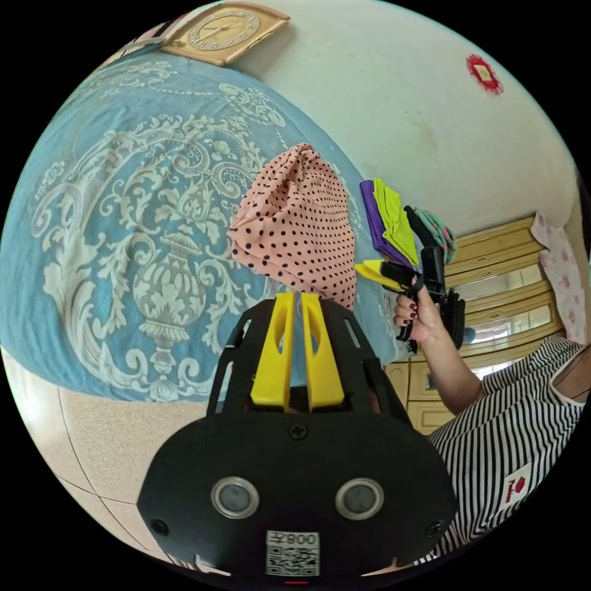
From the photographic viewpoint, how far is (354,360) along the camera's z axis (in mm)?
76

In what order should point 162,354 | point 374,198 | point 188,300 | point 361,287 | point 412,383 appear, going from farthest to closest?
point 412,383 > point 374,198 > point 361,287 > point 188,300 > point 162,354

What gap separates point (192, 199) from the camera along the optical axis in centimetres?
18.6

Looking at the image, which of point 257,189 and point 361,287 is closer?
point 257,189

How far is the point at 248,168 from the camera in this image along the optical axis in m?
0.27

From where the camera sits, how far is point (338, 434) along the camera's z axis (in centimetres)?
4.5

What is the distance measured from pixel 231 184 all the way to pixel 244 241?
12.9 centimetres

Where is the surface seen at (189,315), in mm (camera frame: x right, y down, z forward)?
(-117, 16, 165)

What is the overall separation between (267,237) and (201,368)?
18.3 cm

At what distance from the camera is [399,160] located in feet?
2.58

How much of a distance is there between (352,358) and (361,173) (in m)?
1.32

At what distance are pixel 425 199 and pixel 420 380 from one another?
1.79m

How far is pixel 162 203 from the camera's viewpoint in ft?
0.51

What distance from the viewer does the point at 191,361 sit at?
0.504ft

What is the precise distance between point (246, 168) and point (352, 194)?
58.8 centimetres

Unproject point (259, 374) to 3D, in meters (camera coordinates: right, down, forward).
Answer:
(-0.017, 0.032, 0.070)

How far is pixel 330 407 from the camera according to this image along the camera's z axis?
6.2 cm

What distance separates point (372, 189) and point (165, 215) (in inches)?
37.47

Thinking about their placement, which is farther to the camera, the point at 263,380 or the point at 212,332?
the point at 212,332

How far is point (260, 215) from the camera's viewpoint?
21.9 cm

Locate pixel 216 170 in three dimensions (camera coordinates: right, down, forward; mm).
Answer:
(-136, -216, 220)

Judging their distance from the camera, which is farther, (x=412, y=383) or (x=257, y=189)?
(x=412, y=383)

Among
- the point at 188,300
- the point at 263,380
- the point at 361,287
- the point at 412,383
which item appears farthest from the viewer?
the point at 412,383
